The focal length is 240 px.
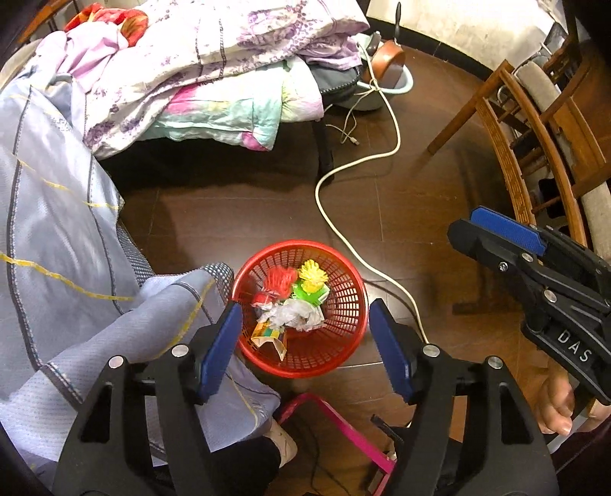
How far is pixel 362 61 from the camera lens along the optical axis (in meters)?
0.490

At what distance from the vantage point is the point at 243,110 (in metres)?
0.292

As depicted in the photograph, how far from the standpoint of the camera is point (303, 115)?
310mm

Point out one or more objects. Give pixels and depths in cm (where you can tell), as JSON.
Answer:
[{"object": "wooden chair", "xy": [535, 145]}, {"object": "blue sheet", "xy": [46, 228]}, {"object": "white cord", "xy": [317, 192]}, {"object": "red basket", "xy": [343, 305], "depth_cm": 39.2}, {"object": "red pompom", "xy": [280, 280], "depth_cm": 39.8}, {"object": "yellow pompom", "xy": [313, 272], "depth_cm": 39.2}]

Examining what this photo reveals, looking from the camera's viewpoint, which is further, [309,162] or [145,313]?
[309,162]

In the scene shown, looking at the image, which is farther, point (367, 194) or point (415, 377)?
point (367, 194)

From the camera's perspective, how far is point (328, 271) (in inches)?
15.89

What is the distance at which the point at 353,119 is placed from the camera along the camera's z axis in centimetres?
66.0

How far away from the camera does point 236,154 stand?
57.8cm

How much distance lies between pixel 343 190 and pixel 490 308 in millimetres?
606

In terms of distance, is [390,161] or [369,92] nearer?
[369,92]

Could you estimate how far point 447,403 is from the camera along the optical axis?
0.046 meters

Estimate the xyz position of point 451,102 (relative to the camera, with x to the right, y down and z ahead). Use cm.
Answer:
(68.2, -66.3, 79.7)

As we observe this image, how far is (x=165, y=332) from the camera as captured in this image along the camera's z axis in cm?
14.5

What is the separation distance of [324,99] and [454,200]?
56.7 centimetres

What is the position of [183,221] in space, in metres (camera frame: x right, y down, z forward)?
(-0.301, -0.054, 0.519)

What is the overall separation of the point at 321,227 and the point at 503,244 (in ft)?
1.568

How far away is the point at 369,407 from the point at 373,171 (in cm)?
62.8
